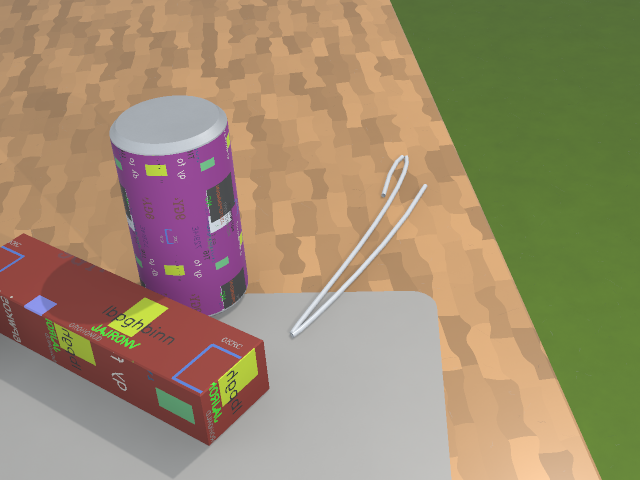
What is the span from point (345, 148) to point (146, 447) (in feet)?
1.065

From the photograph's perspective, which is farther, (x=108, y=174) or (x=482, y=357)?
(x=108, y=174)

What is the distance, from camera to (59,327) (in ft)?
1.719

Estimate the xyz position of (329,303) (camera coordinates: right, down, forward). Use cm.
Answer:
(0.6, 3.9, 57.7)

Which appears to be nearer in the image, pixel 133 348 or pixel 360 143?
pixel 133 348

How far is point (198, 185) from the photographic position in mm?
522

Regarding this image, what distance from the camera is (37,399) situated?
527 mm

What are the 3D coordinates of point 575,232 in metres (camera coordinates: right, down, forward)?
(0.449, -0.013, 1.669)

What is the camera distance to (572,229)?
5.503 ft

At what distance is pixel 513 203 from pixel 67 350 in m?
1.330

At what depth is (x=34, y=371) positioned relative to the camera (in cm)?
54.6

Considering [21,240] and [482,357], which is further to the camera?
[21,240]

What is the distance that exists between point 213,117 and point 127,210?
0.244 ft

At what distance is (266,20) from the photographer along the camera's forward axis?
38.13 inches

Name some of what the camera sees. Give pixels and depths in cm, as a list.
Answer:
- can [182, 201]: 52.3 cm

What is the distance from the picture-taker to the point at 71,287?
1.803 feet

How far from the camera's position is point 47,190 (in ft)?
2.344

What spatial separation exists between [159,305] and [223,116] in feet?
0.367
